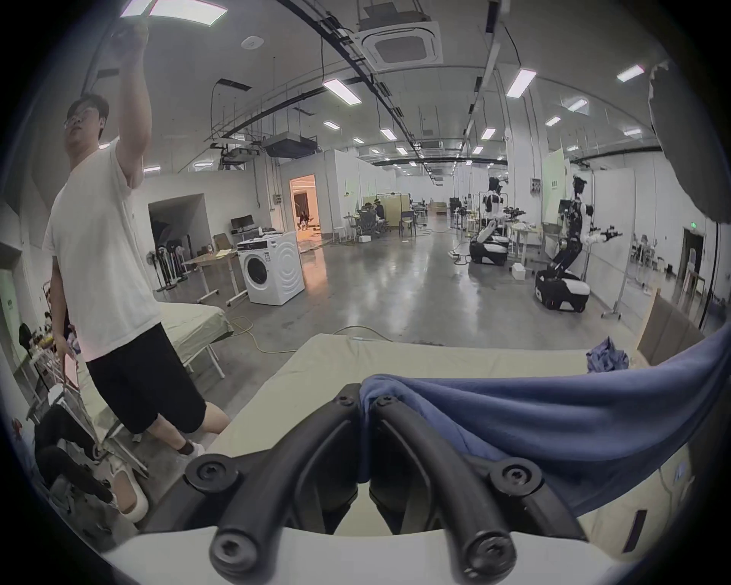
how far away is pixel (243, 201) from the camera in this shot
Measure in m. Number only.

6.347

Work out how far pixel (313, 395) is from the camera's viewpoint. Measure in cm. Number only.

73.8

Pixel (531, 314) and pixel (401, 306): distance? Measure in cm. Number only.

149.0

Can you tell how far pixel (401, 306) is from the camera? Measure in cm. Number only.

238.5

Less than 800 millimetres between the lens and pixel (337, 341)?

no

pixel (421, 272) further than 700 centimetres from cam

no

